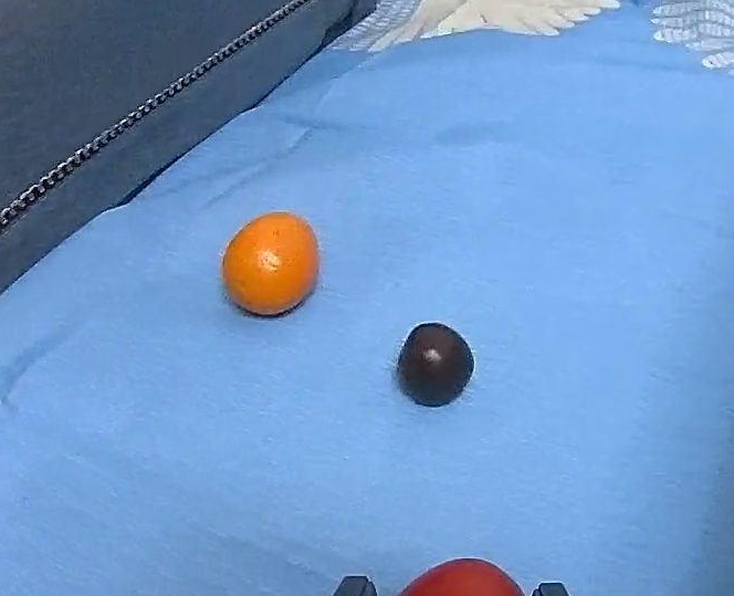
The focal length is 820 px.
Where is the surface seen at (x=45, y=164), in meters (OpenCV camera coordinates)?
(-0.148, -0.064, 0.359)

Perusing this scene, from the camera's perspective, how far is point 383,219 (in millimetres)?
360

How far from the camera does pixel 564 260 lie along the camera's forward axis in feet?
1.084

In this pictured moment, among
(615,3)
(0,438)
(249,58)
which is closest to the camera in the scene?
(0,438)

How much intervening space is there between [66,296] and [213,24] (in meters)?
0.186

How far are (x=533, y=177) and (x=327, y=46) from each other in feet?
0.739

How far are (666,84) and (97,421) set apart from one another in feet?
1.097

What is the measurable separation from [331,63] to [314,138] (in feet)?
0.355

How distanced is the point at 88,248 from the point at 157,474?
0.439 ft

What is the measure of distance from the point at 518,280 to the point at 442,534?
120mm

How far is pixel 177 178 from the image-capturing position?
1.368 ft

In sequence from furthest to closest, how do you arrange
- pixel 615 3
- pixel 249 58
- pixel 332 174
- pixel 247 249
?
pixel 615 3
pixel 249 58
pixel 332 174
pixel 247 249

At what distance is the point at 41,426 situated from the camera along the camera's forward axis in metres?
0.285

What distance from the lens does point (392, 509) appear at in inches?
9.85

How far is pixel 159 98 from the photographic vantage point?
415 millimetres

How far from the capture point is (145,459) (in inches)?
10.76

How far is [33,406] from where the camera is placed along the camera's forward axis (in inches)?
11.48

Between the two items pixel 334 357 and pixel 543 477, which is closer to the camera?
pixel 543 477

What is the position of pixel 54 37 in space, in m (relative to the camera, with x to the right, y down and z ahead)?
(-0.142, -0.120, 0.344)

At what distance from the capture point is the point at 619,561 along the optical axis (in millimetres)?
227

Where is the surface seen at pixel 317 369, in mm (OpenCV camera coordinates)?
(-18, 26, 299)

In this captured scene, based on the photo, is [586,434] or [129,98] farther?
[129,98]

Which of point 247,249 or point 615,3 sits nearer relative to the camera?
point 247,249
